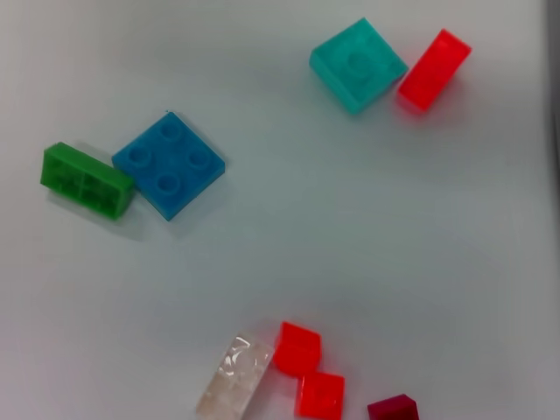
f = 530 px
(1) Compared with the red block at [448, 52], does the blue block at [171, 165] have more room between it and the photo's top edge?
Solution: yes
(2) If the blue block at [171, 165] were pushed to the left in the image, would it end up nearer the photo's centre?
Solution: no
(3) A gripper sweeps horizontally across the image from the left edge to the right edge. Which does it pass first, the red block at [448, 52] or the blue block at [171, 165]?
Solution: the blue block
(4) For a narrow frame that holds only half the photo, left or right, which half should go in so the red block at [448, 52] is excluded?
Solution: left
